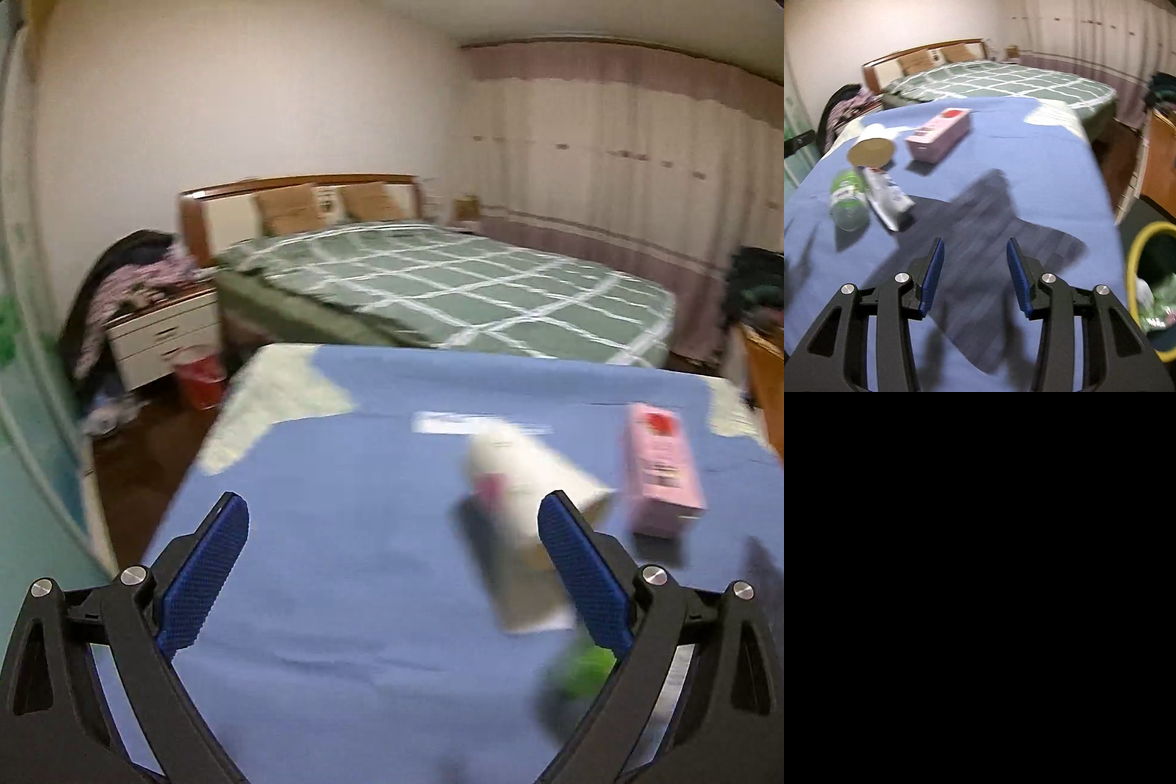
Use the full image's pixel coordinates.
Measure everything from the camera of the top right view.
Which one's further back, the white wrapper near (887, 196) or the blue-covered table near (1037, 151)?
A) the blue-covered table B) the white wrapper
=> A
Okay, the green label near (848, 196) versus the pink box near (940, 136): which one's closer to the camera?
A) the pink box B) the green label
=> B
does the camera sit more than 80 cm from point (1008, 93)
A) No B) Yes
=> B
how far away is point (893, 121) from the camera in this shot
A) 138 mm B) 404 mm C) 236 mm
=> B
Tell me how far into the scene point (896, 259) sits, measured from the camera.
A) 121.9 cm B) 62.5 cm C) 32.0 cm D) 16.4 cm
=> D
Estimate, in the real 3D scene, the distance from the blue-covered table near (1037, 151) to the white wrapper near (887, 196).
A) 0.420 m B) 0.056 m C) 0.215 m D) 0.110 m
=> C
